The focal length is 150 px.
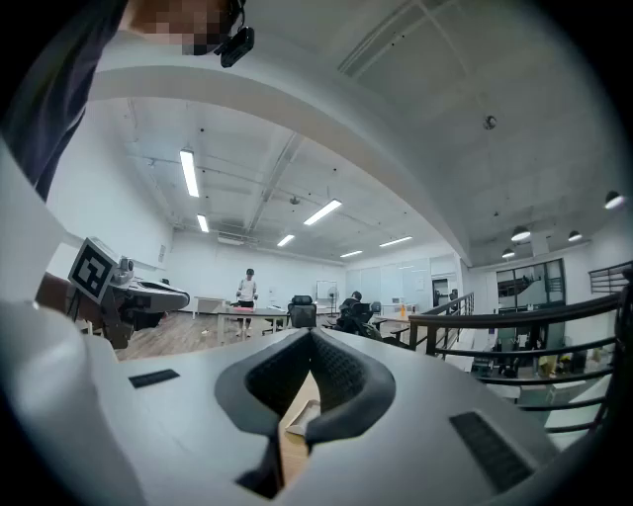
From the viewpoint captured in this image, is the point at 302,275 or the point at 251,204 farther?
the point at 302,275

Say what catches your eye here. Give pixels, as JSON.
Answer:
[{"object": "case", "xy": [298, 422]}]

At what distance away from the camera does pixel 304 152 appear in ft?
7.84

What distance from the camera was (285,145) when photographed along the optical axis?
2041 millimetres

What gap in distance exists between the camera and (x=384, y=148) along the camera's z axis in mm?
953

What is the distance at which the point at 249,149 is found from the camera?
82.50 inches

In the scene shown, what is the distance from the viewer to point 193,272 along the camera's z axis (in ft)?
14.60

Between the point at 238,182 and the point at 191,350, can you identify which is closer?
the point at 191,350

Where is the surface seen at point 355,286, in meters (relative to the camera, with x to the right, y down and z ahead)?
(1.716, 1.296, 5.993)

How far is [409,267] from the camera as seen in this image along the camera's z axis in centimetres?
478.7

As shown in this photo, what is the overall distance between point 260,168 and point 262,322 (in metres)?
4.45

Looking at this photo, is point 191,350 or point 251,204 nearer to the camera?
point 191,350

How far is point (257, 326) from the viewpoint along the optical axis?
4024 mm

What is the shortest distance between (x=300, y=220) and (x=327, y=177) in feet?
7.04

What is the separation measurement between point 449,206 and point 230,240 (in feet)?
21.70

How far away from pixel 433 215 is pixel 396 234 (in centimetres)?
391.4

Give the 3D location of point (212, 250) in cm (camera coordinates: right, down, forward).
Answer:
(-375.0, -16.4, 486.7)

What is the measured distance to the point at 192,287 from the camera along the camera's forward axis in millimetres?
4341
